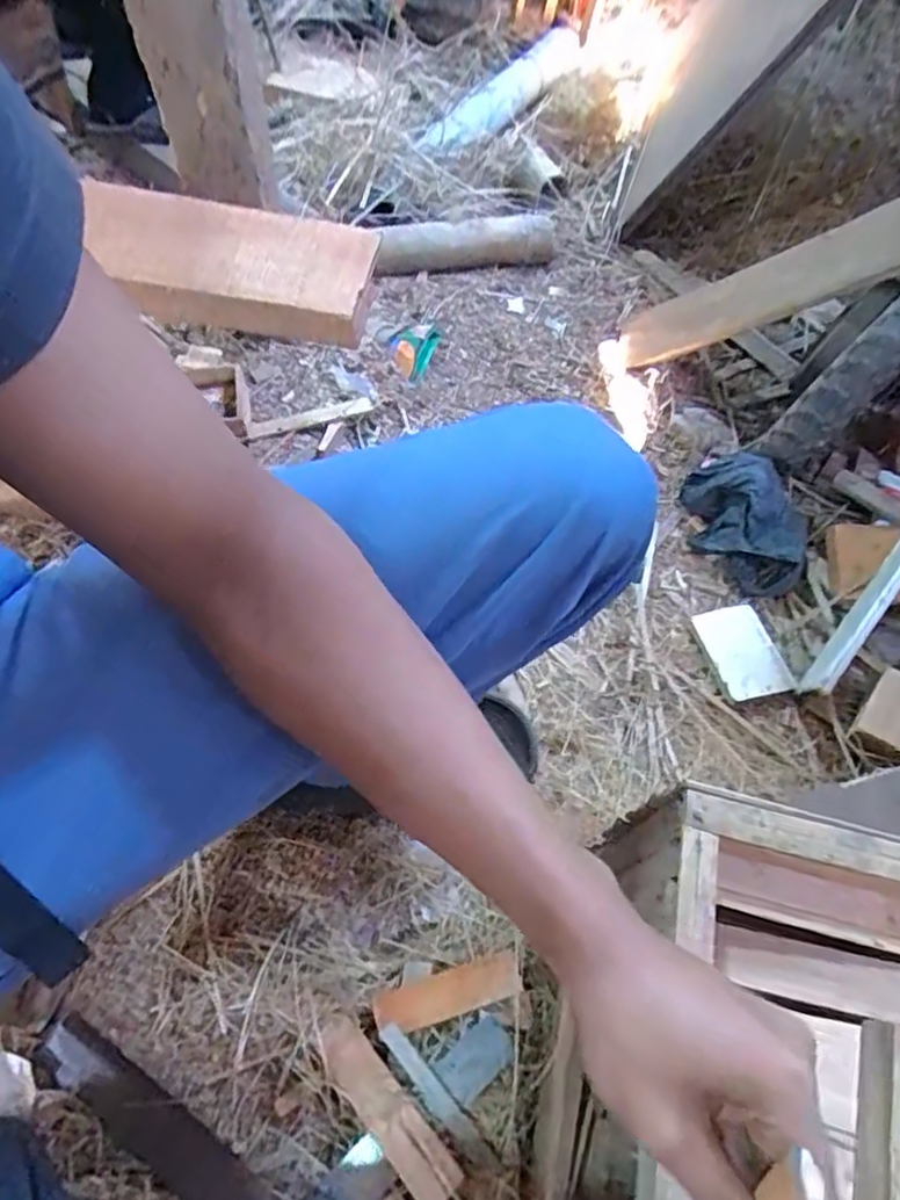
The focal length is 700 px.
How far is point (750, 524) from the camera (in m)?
0.89
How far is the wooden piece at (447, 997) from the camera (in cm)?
60.1
